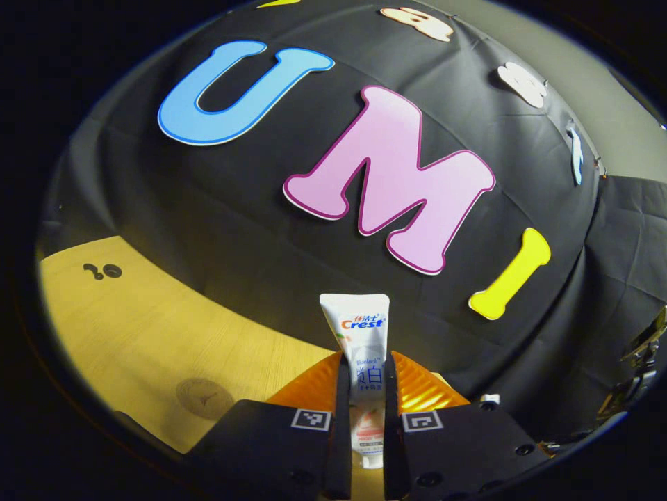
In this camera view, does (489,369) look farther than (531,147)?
Yes

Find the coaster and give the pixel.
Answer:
(203, 399)

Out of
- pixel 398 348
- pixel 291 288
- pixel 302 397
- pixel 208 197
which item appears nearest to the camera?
pixel 302 397

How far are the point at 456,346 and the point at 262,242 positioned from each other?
1.984ft

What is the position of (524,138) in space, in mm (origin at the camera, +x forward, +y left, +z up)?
(349, -479, 352)

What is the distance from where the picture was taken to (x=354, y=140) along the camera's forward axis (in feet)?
1.128

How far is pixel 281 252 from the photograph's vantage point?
0.410m

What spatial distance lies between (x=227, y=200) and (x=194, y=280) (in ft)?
0.773

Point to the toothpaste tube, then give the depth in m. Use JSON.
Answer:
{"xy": [359, 347], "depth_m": 0.114}

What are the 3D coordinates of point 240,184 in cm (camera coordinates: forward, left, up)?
(35.6, 16.8, 13.2)

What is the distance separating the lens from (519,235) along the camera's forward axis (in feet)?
1.377

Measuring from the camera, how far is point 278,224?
1.272 ft

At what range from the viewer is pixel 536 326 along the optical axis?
0.515m

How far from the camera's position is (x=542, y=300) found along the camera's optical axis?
481 millimetres

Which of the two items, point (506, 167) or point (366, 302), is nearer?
point (366, 302)

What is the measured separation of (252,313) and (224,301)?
76 mm

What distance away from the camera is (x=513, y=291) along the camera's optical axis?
0.467 metres

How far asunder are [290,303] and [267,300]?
51mm

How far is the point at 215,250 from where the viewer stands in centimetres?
40.8
